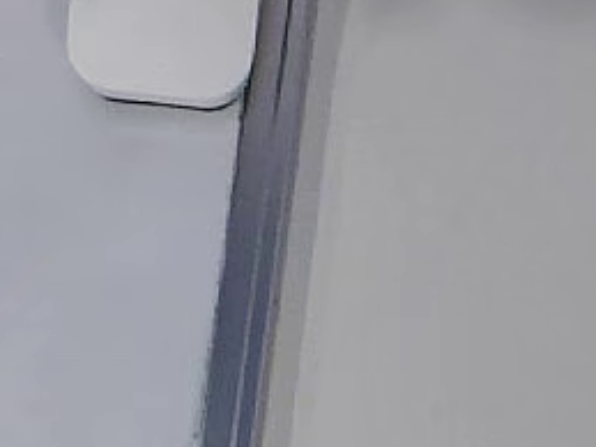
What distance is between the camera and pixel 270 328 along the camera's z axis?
38.3 cm

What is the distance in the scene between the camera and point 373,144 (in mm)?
399

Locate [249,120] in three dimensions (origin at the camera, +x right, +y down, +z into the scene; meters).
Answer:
(-0.017, -0.035, 0.389)

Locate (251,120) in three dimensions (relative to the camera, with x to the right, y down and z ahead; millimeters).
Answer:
(-16, -35, 389)

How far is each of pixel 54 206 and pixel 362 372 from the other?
4.71 inches

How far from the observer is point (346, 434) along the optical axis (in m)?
0.377

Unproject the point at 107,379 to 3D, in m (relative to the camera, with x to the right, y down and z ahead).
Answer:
(-0.063, 0.052, 0.369)

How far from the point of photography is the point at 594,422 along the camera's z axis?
378 mm

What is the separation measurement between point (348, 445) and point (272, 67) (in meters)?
0.131

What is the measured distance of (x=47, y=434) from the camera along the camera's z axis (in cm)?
36.4

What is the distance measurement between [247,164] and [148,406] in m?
0.089

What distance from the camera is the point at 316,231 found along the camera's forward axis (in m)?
0.392

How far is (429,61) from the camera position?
40.5 cm

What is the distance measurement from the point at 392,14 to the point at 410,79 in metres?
0.024

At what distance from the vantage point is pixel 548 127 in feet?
1.314

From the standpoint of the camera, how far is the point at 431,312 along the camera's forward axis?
38.6 centimetres

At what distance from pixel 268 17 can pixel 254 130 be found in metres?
0.040

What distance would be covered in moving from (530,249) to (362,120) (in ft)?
0.238
